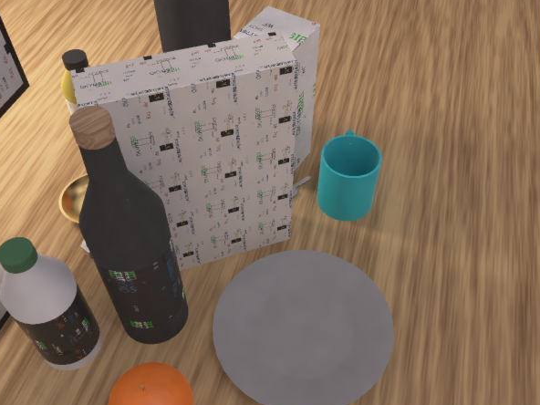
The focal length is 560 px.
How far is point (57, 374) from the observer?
24.18 inches

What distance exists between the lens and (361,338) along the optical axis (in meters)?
0.630

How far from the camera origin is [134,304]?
1.856ft

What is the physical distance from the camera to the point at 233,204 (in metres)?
0.638

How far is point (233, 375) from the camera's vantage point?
59.3 centimetres

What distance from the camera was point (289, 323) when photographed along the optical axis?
647 millimetres

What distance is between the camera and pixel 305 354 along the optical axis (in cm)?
62.2

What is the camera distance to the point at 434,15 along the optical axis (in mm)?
1061

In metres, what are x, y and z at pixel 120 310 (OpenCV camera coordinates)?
(-0.154, 0.112, 0.588)

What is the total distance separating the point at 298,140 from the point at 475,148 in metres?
0.279

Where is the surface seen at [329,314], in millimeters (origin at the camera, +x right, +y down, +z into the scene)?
(70, 131, 654)

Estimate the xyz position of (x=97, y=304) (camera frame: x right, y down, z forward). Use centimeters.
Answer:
(-20.3, 12.0, 66.9)

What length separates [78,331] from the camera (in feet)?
1.894

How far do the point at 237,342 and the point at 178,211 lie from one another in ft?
0.524

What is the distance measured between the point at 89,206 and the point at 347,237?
1.169 feet

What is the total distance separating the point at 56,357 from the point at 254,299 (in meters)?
0.220
